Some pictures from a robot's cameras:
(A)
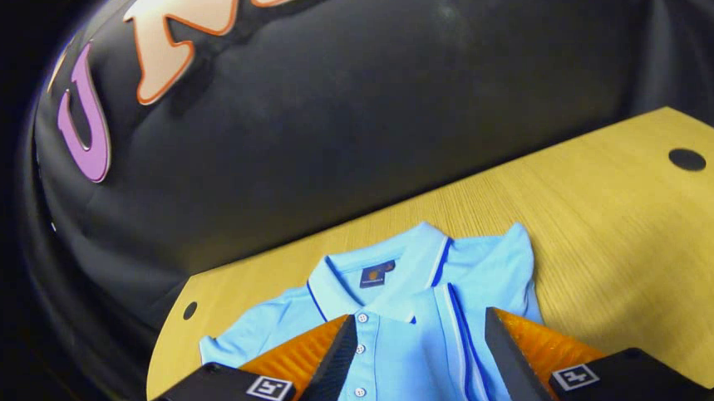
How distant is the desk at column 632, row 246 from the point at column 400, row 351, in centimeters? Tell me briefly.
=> Best guess: 22.1 cm.
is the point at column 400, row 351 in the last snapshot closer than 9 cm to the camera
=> no
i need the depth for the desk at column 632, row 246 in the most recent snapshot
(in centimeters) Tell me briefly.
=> Approximately 12.4 cm.
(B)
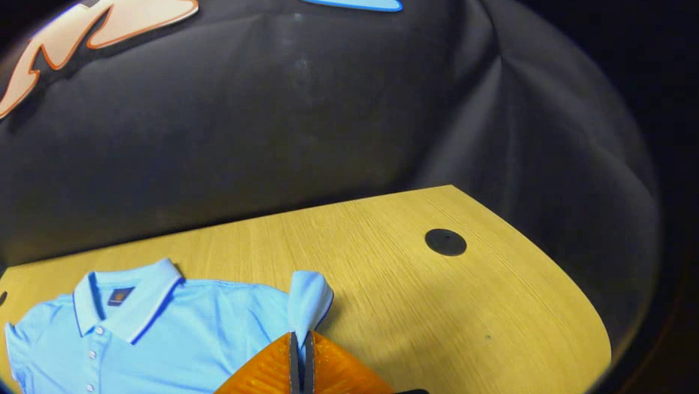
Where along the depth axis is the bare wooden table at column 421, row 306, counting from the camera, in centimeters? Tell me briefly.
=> Close to 18.9 cm.
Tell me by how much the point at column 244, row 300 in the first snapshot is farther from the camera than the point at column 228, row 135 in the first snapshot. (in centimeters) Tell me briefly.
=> Roughly 5.3 cm.
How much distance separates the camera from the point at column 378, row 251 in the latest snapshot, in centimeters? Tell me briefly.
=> Close to 26.0 cm.
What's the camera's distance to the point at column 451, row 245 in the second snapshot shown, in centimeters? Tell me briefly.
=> The point at column 451, row 245 in the second snapshot shown sits about 27.0 cm away.
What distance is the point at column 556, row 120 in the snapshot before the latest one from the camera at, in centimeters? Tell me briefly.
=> That's 25.9 cm.
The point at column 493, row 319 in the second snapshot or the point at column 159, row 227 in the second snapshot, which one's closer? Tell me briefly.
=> The point at column 493, row 319 in the second snapshot is nearer the lens.
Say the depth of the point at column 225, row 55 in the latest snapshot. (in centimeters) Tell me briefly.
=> It's about 20.1 cm away.
